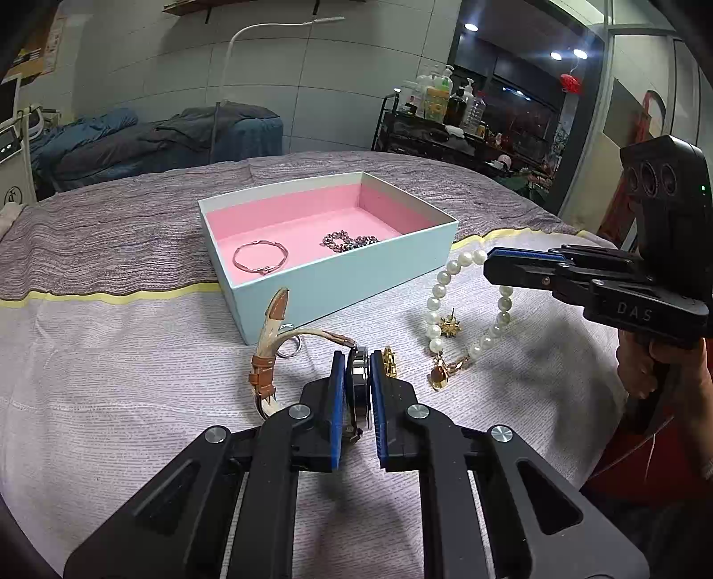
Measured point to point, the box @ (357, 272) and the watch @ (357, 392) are 4 inches apart.
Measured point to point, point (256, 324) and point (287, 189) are 7 inches apart.
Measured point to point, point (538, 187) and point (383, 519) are 109 inches apart.
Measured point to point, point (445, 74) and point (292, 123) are 33 inches apart.
